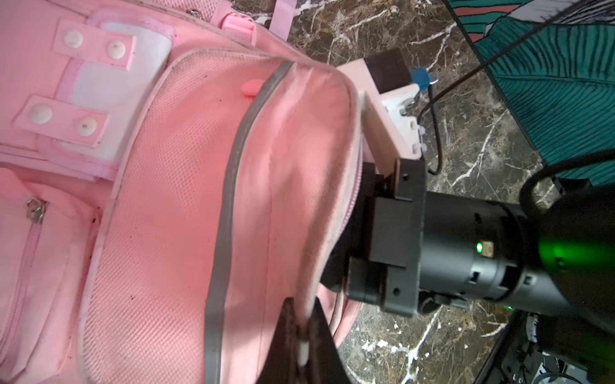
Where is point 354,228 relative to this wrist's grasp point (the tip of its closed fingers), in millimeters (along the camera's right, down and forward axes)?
(29, -30, 19)

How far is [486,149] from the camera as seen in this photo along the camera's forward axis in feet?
1.231

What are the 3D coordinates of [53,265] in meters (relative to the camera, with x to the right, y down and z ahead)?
(-0.162, 0.049, 0.140)

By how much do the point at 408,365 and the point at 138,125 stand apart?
1.340ft

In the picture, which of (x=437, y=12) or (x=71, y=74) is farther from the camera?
(x=437, y=12)

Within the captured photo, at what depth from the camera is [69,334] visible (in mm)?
140

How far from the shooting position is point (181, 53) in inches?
6.74

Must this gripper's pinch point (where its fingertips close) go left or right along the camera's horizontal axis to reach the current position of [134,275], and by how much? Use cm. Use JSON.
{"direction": "left", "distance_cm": 10.5}

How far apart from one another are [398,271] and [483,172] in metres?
0.389

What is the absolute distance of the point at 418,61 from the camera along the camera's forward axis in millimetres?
350

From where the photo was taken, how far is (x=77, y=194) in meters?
0.159

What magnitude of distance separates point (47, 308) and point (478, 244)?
0.256m

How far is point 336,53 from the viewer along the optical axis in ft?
1.013

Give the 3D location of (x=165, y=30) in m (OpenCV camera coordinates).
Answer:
(-0.109, -0.117, 0.174)

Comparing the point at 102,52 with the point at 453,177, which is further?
the point at 453,177

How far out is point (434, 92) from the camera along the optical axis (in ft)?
1.161

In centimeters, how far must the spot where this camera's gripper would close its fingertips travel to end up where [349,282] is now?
2.8

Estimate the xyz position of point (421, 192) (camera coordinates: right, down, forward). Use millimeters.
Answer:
(55, 3, 98)

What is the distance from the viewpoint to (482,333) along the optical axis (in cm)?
33.9

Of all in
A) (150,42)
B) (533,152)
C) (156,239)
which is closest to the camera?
(156,239)

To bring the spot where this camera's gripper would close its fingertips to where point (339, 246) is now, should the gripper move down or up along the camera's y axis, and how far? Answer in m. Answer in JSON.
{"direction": "up", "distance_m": 0.021}

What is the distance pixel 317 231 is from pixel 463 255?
8.0cm

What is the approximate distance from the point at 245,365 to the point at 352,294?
7.5 cm

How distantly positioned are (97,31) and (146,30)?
0.108 feet

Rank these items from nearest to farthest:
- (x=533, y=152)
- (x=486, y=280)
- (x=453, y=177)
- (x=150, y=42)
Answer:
(x=486, y=280) < (x=150, y=42) < (x=453, y=177) < (x=533, y=152)

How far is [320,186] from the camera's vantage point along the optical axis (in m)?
0.101

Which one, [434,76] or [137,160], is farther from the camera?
[434,76]
